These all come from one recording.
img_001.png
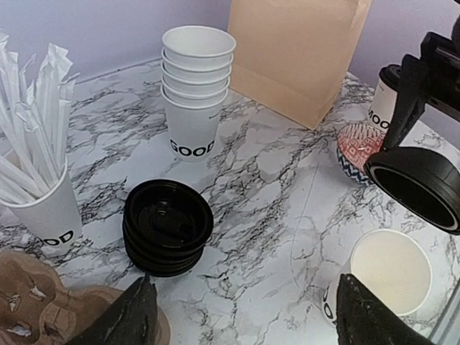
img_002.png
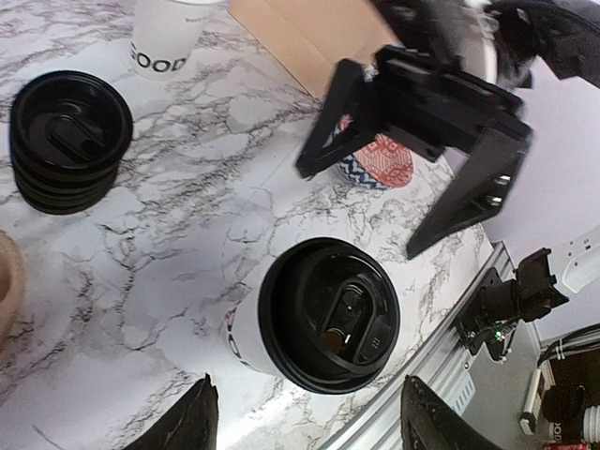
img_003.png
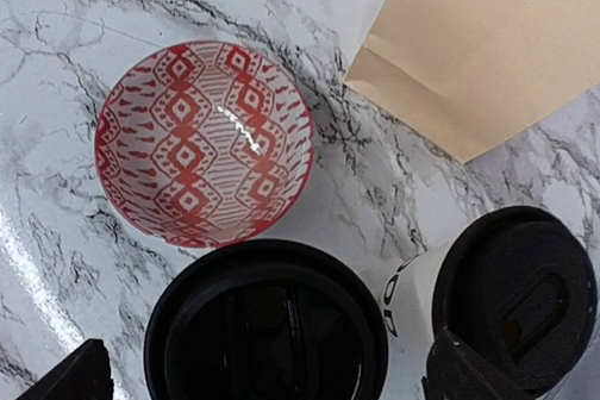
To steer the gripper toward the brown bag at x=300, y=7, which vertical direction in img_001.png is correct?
Up

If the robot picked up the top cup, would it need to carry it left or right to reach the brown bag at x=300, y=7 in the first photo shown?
Right

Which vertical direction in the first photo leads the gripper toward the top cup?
Up

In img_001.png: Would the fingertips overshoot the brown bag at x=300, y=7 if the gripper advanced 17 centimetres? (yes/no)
No

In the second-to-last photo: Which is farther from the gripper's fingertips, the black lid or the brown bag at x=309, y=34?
The brown bag

